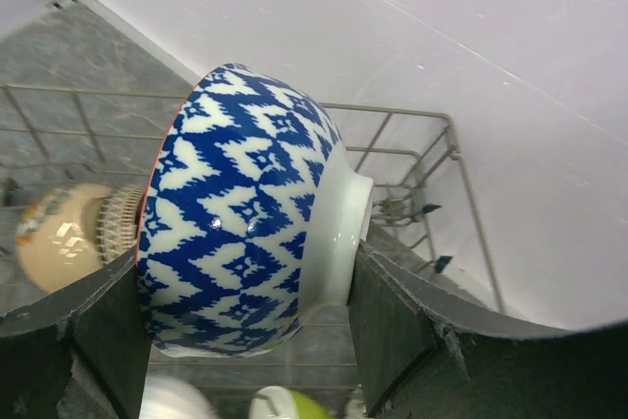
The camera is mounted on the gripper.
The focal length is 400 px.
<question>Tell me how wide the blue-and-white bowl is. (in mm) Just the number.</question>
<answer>66</answer>
